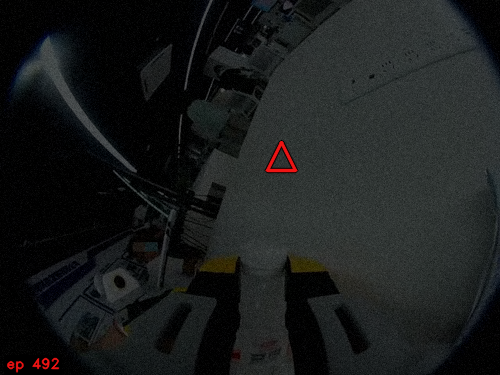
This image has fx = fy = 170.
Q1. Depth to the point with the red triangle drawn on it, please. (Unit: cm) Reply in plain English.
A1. About 30.3 centimetres from the camera.

